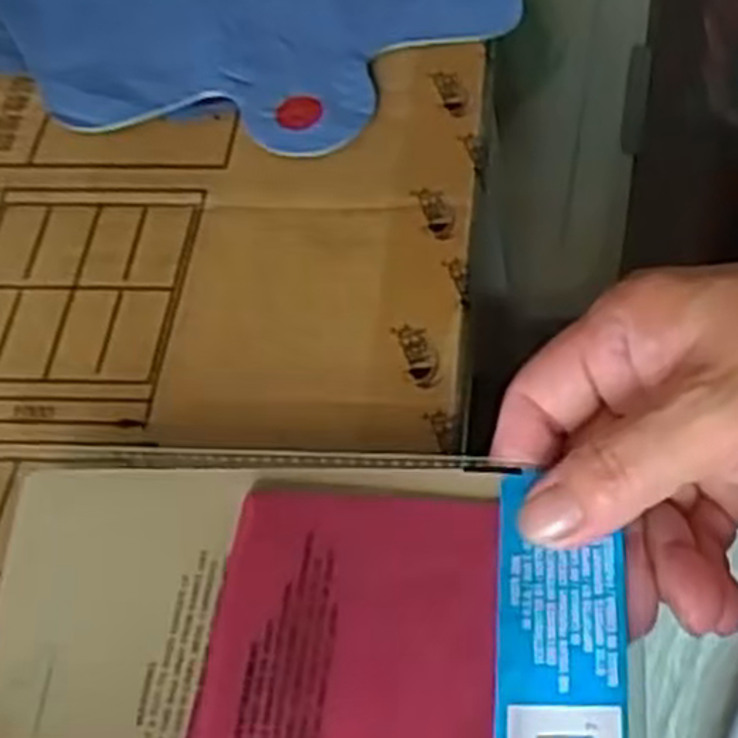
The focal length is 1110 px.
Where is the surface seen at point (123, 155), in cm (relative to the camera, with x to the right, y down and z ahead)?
(-7.7, -6.9, 37.5)

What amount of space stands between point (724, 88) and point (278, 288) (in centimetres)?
51.2

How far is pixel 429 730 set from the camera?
24.4cm

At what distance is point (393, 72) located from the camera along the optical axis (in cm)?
37.7

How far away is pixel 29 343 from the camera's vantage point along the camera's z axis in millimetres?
341

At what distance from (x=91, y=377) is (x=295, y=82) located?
0.120 metres

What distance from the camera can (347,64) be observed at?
37.8 cm

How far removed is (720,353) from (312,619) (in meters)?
0.112

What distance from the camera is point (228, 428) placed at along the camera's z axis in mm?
317

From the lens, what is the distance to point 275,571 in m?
0.269

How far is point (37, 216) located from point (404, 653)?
0.194 m

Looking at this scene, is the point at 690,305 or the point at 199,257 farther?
the point at 199,257

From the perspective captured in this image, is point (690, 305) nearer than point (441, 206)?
Yes

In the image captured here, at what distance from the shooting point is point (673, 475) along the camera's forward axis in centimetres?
24.8

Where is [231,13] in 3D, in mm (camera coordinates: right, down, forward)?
(-46, -125, 401)

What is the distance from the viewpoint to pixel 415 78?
0.375m

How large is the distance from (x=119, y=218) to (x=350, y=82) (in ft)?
0.283

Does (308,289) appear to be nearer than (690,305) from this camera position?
No

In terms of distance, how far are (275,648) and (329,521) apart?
0.106 feet

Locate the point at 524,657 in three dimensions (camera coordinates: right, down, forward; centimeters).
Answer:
(3.6, 6.6, 25.1)

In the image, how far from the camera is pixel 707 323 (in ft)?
0.826
